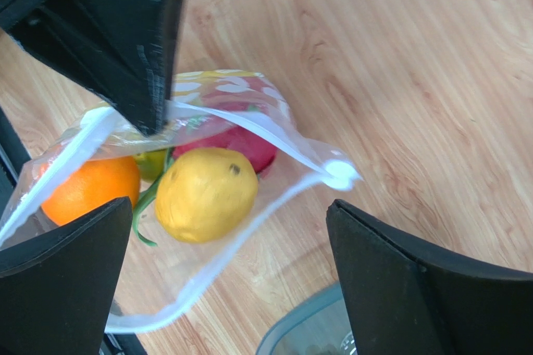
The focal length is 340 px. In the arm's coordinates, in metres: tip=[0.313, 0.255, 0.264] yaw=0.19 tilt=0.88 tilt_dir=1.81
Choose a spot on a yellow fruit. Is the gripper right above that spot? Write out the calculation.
Yellow fruit: at (207, 193)
Spot straight below the gripper: (234, 192)
Gap right in the image ~ -0.017 m
Gap up in the image ~ -0.001 m
Image right, in the arm's axes = (cos(yaw), sin(yaw)) = (cos(0.19), sin(0.19)) = (0.982, 0.189)
Image up, in the arm's axes = (-sin(yaw), cos(yaw)) = (-0.189, 0.982)
Move = gap right * image right + gap up * image up = -0.017 * (0.982, 0.189) + (-0.001) * (-0.189, 0.982) = (-0.017, -0.004) m
Target = tip + move = (0.313, 0.255) + (-0.017, -0.004) = (0.296, 0.251) m
Length of the move = sqrt((-0.017)**2 + (-0.004)**2) = 0.017 m
Lined up (within 0.02 m)? 0.017 < 0.02, so yes
